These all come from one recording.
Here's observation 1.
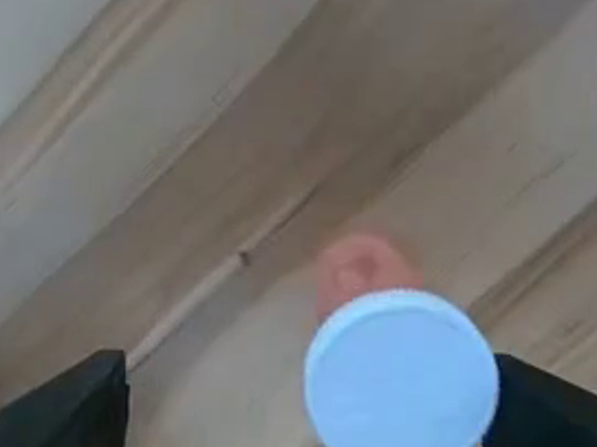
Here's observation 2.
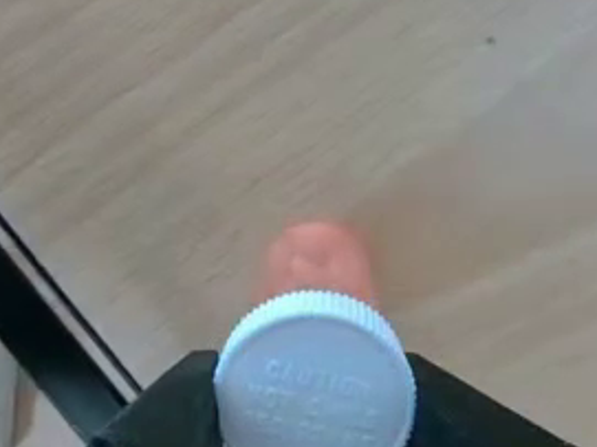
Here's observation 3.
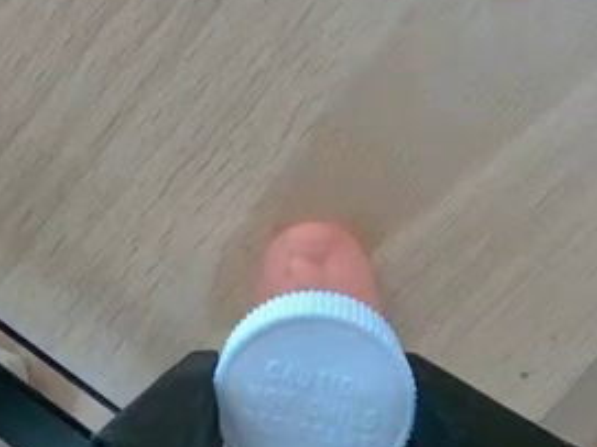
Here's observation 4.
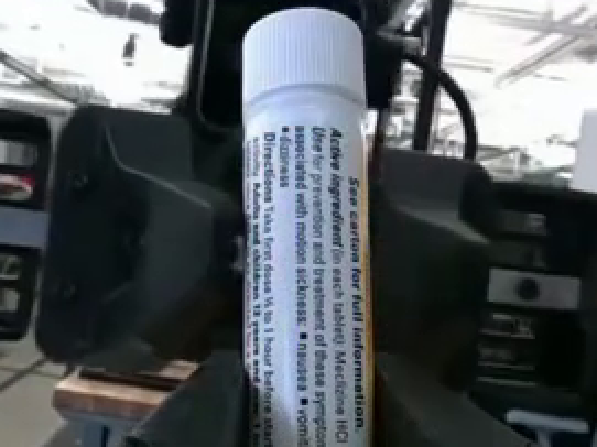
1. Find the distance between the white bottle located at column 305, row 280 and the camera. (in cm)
about 9.8cm
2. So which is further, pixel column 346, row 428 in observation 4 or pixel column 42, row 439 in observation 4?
pixel column 42, row 439 in observation 4
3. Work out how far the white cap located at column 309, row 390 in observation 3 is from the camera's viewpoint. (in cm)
about 9.3cm
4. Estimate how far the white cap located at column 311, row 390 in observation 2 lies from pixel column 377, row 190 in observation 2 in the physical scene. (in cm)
about 7.1cm
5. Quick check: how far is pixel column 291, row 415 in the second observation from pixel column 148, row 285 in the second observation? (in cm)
about 7.0cm
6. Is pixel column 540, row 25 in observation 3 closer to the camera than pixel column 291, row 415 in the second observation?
no
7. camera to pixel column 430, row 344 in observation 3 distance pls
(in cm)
about 15.8cm
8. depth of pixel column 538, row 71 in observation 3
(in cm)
about 15.3cm
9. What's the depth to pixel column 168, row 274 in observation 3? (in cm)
about 15.3cm
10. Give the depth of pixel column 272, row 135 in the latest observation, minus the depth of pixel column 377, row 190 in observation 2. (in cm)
-5.1cm
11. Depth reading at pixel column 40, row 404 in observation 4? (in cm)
about 404.0cm
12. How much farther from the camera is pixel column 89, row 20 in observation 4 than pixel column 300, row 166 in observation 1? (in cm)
522.5cm
